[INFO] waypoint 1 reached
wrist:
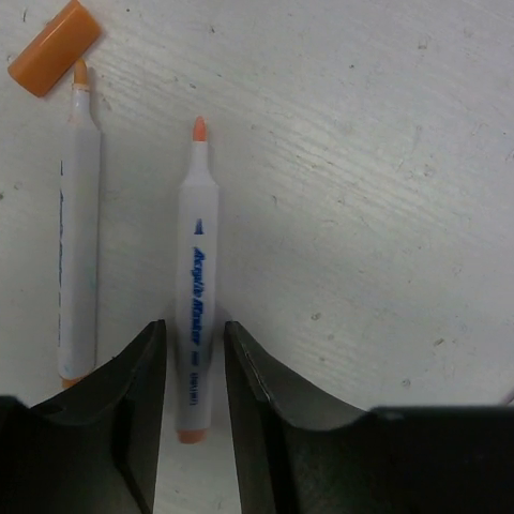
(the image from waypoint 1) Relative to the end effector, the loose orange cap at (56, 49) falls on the left.
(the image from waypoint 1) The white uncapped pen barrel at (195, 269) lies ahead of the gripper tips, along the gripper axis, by 1.0 cm.
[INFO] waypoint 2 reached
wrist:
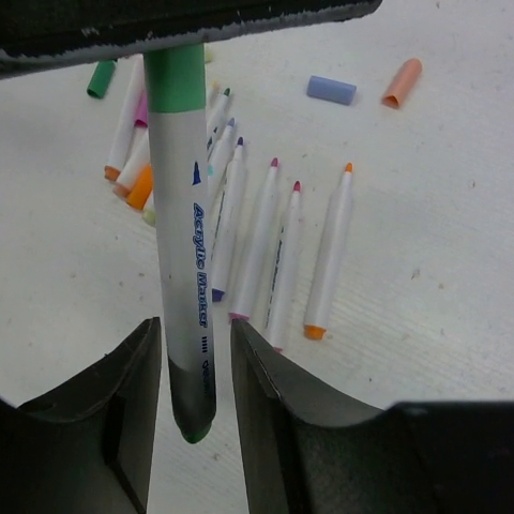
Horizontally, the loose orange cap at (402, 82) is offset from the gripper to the right.
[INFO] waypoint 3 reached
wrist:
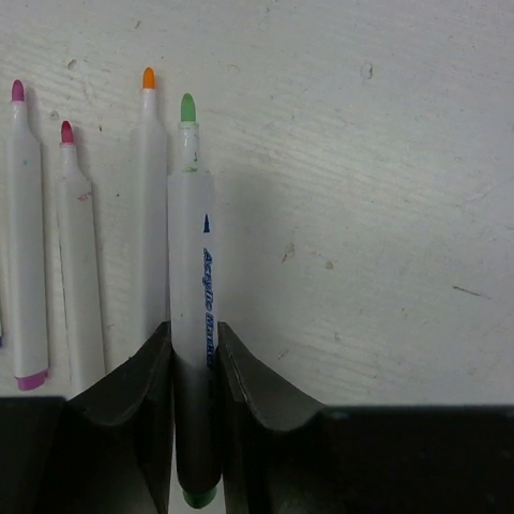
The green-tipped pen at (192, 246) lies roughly 3.7 cm from the fingertips.
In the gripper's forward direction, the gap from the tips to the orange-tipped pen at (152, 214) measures 2.7 cm.
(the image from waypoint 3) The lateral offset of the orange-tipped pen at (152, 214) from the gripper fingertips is 1.5 cm to the left.
